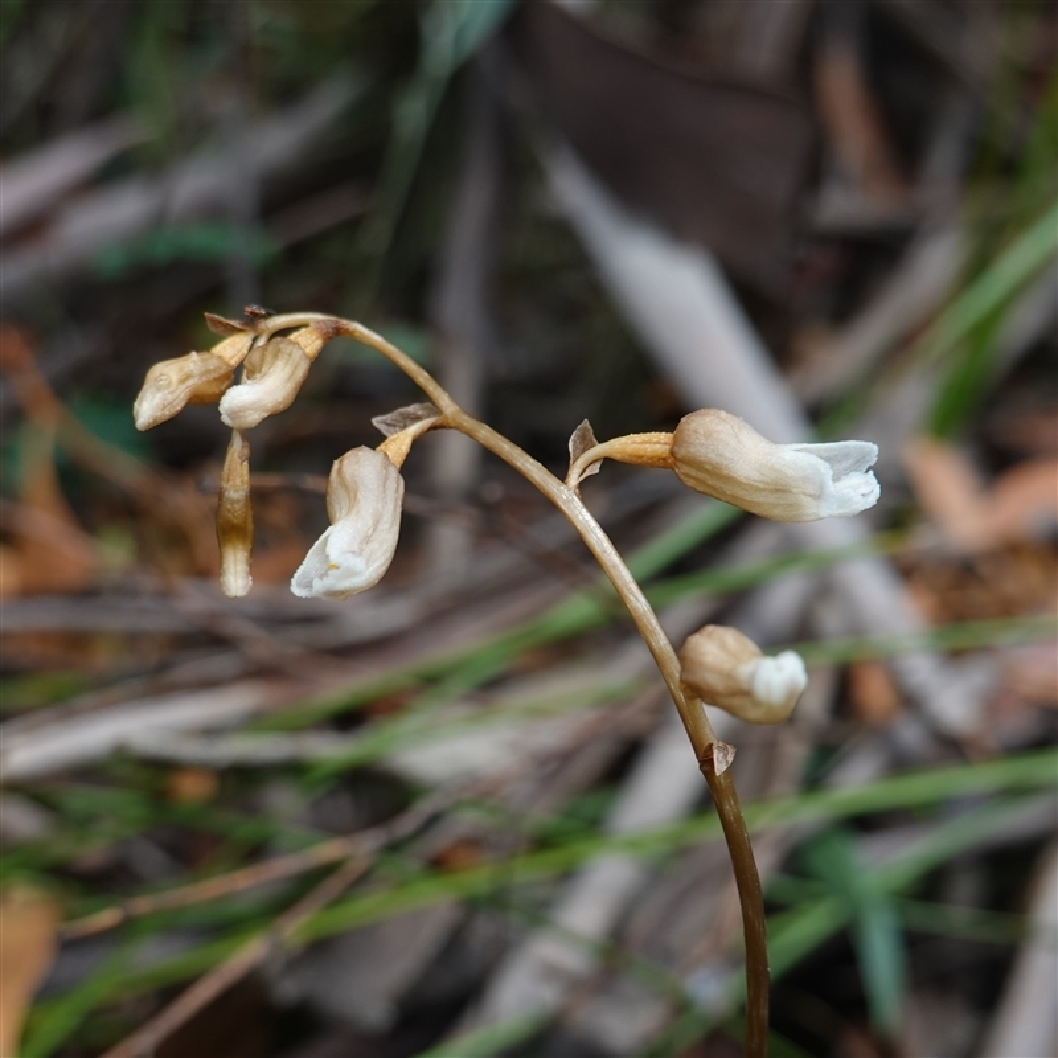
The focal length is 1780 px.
> Length of the cream colored bud seen at (773, 468), in centimetres?
It's 1.7 cm long.
> What's the distance to the brown stem seen at (656, 647) from the camera position, in centimetres?
The brown stem seen at (656, 647) sits about 13.5 cm away.
